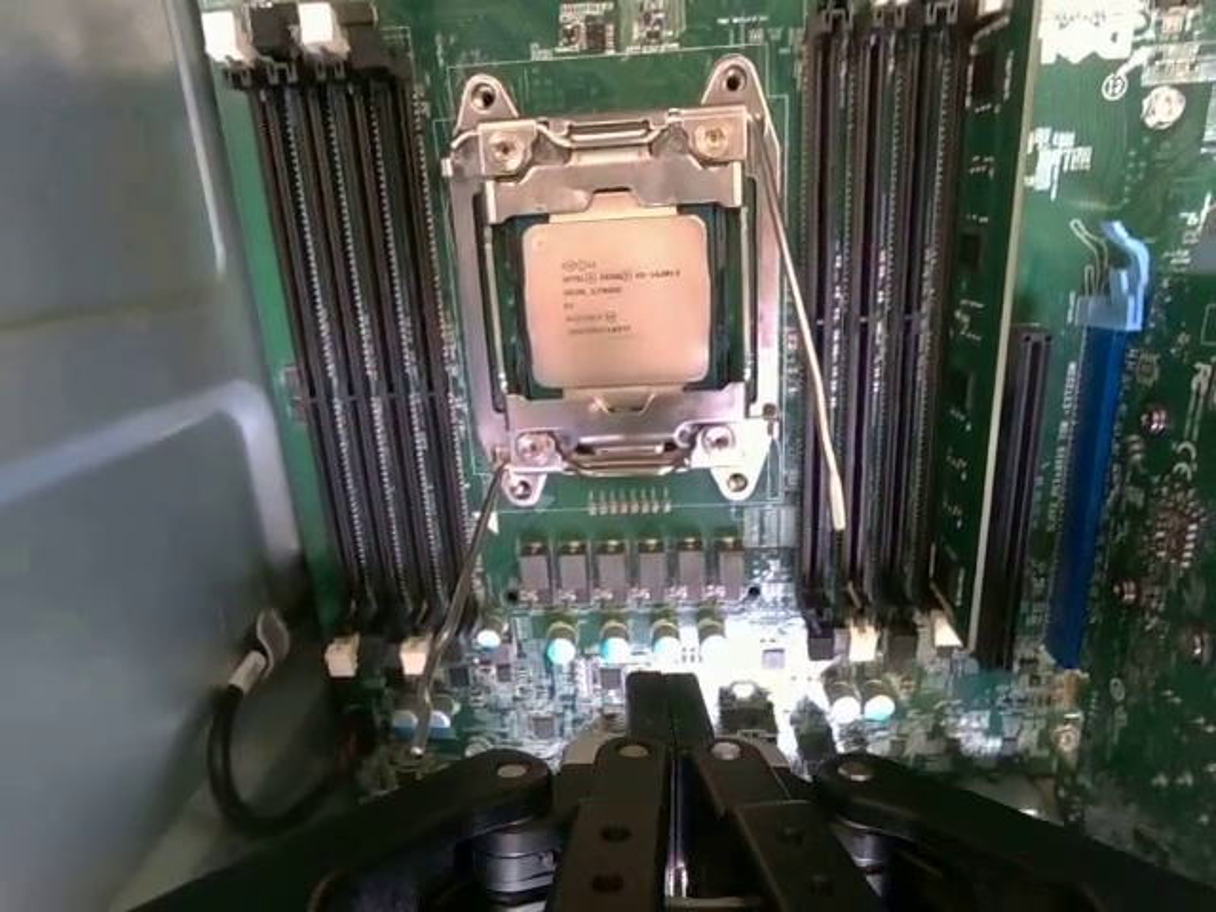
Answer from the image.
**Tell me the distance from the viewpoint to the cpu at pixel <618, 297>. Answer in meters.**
Roughly 0.174 m from the viewpoint.

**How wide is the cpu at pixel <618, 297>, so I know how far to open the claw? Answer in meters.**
Somewhere near 0.043 m.

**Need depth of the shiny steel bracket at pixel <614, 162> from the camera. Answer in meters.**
I'd estimate 0.166 m.

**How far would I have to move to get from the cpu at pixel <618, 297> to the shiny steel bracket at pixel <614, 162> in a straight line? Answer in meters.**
Best guess: 0.030 m.

